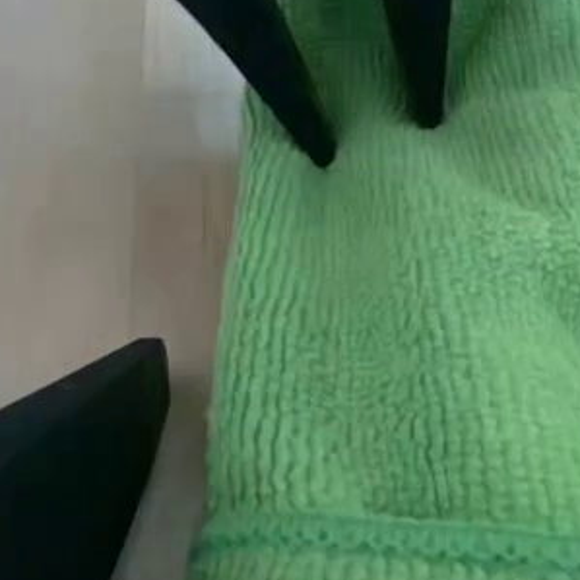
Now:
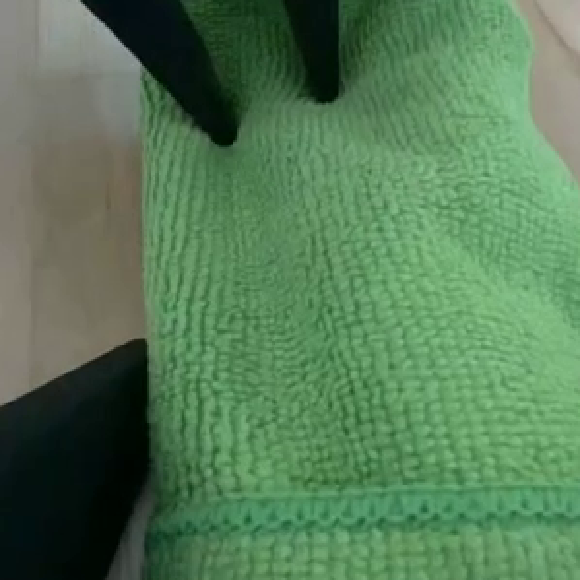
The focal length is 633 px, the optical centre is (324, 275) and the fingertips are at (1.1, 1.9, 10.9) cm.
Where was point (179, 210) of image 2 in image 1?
[271, 222]
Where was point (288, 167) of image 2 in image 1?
[391, 192]
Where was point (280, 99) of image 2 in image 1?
[382, 124]
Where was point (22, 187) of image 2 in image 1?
[127, 202]
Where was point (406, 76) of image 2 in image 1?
[515, 107]
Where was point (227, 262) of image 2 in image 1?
[314, 280]
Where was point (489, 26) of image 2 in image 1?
out of view
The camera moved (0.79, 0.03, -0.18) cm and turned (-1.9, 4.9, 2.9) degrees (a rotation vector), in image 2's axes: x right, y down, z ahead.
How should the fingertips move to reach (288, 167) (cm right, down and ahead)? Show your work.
Same point in image 1: (391, 192)
Lens distortion: small
Without the rotation = (391, 192) rotated by (1.9, -4.9, -2.9) degrees = (332, 169)
Disparity in x = 332 - 288 = 44 px
Pixels from centre = 332 - 324 = 8 px
Depth = (focal length · move right - pixels from centre · move ahead) / disparity = (633 · 0.79 - 8 · (-0.18)) / 44 = (500.07 - (-1.44)) / 44 = 501.51 / 44 = 11.4 cm
Right of the camera = (x - centre x) · depth / focal length = (288 - 324) · 11.4 / 633 = -0.6 cm
Down from the camera = (y - centre y) · depth / focal length = (167 - 275) · 11.4 / 633 = -1.9 cm
From the fingertips = (right, down, depth) - fingertips = (-0.6, -1.9, 11.4) - (1.1, 1.9, 10.9) = (-1.7, -3.8, 0.5) cm
Between the fingers? no
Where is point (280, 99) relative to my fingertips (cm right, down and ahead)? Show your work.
Same point in image 1: (382, 124)
Lens distortion: small
Without the rotation = (382, 124) rotated by (1.9, -4.9, -2.9) degrees = (320, 101)
Disparity in x = 320 - 280 = 40 px
Pixels from centre = 320 - 324 = -4 px
Depth = (focal length · move right - pixels from centre · move ahead) / disparity = (633 · 0.79 - (-4) · (-0.18)) / 40 = (500.07 - 0.72) / 40 = 499.35 / 40 = 12.5 cm
Right of the camera = (x - centre x) · depth / focal length = (280 - 324) · 12.5 / 633 = -0.9 cm
Down from the camera = (y - centre y) · depth / focal length = (99 - 275) · 12.5 / 633 = -3.5 cm
From the fingertips = (right, down, depth) - fingertips = (-0.9, -3.5, 12.5) - (1.1, 1.9, 10.9) = (-2.0, -5.4, 1.6) cm
Between the fingers? no
